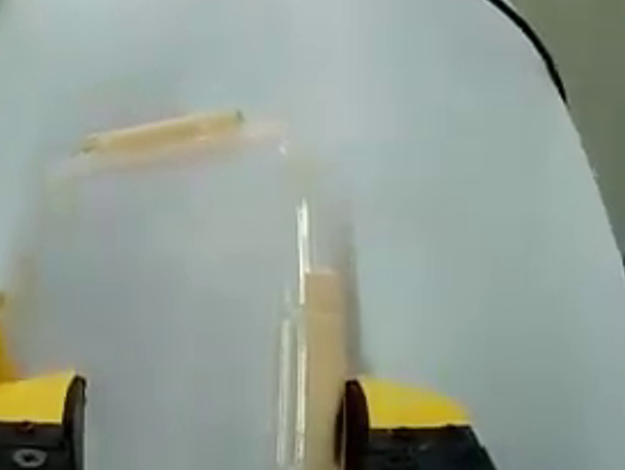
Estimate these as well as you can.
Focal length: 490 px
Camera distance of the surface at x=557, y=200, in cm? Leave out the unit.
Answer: 19.7
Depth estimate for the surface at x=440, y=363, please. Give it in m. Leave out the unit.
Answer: 0.182
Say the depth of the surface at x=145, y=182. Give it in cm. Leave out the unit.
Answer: 25.0
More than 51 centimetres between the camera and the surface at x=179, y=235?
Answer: No
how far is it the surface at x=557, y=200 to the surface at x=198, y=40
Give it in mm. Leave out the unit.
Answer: 235
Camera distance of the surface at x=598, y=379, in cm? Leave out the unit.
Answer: 16.3
